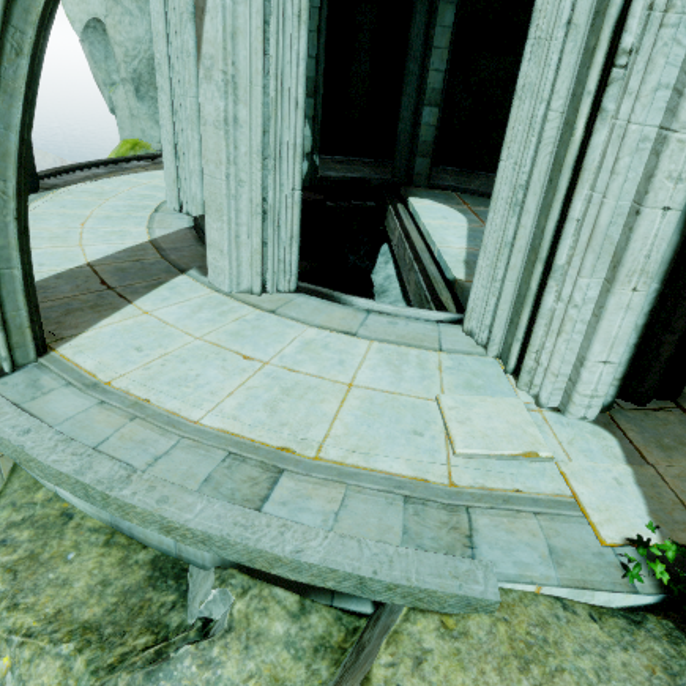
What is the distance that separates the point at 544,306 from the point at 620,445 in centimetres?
133

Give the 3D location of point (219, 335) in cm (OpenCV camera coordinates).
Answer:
(-128, -8, 531)

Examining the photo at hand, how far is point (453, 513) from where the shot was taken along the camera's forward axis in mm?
3407

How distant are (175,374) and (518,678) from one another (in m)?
3.48

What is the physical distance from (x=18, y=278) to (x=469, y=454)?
12.9ft

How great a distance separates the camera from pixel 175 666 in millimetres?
3067

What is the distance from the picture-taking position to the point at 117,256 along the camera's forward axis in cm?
702

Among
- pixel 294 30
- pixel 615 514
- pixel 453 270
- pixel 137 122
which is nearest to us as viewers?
pixel 615 514

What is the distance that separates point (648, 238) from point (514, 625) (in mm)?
2836

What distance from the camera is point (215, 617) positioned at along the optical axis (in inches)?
134

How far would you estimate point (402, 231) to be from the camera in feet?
33.6

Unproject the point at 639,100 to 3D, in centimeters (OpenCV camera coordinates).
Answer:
(202, -165, 341)

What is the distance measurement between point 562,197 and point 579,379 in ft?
5.10

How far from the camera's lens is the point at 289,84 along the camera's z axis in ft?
17.4

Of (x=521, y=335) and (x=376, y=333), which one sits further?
(x=376, y=333)

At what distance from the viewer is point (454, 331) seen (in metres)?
5.85

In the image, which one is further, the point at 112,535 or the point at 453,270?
the point at 453,270

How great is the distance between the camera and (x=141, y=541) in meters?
3.82

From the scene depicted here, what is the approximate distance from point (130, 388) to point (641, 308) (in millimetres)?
4266

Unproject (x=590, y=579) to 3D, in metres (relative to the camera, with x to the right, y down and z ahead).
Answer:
(1.51, 1.44, 3.03)

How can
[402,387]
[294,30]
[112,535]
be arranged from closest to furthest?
[112,535], [402,387], [294,30]

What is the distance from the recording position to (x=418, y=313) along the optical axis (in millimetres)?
6103

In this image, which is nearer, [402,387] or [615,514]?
[615,514]
